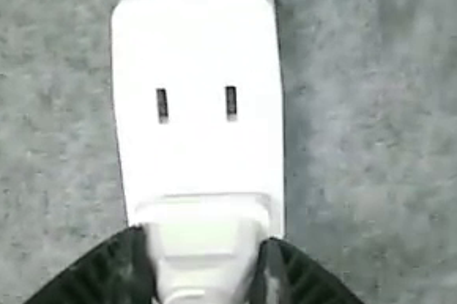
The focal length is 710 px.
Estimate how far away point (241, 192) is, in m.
0.132
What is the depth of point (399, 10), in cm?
13.3
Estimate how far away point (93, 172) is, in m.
0.149
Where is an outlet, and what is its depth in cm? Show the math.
Location: (196, 90)
Opposite edges: (114, 92), (281, 87)
Apparent span = sqrt((281 - 114)^2 + (92 - 87)^2) = 167 px
True span ≈ 2.9 cm
Distance = focal length * true span / apparent span = 710 * 2.9 / 167 = 12.3 cm
